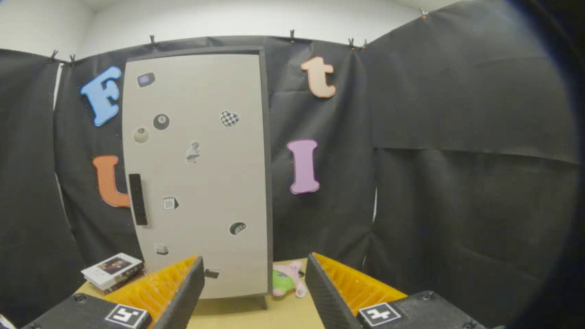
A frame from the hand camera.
Please report the distance between the lens and the black vertical handle at (137, 200).
0.49 metres
Please report the distance between the lens and the shoe cabinet at (201, 169).
0.54 metres
Please report the distance between the lens and pixel (311, 227).
1.36 metres
Please report the distance between the lens and pixel (68, 135).
0.91 metres
